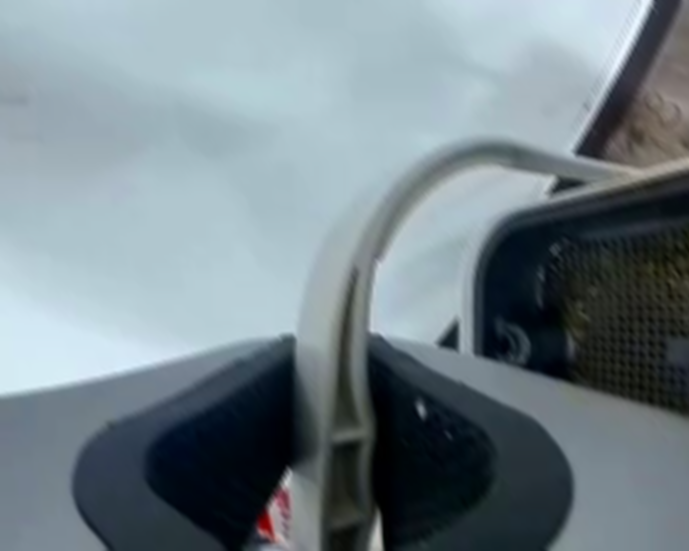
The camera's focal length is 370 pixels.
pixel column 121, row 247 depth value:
343 millimeters
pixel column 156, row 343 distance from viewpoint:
475 millimeters
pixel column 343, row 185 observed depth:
376 millimeters
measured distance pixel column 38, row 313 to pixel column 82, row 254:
125 millimeters
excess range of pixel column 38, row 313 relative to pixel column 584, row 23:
59 millimeters
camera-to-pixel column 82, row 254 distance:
334 millimeters
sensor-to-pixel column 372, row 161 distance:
364 millimeters
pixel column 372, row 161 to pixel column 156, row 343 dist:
363 millimeters
